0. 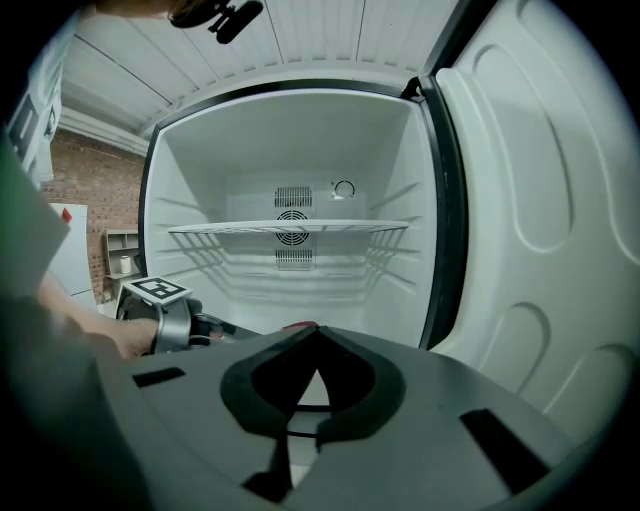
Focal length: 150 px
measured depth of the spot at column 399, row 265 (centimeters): 20.7
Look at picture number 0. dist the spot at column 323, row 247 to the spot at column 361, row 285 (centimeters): 13.6
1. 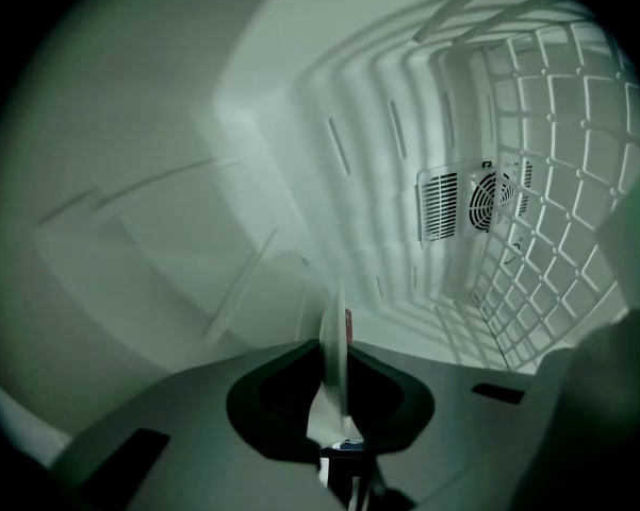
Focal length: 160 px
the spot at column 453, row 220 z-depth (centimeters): 17.5
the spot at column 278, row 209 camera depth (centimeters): 16.8
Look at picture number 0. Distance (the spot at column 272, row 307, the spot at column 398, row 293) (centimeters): 30.3
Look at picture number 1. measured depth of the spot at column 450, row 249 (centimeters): 20.2
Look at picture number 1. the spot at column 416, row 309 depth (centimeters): 26.1
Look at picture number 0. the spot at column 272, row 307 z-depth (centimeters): 37.6
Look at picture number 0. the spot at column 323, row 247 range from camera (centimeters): 36.1
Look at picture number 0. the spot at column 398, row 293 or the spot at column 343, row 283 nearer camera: spot at column 398, row 293
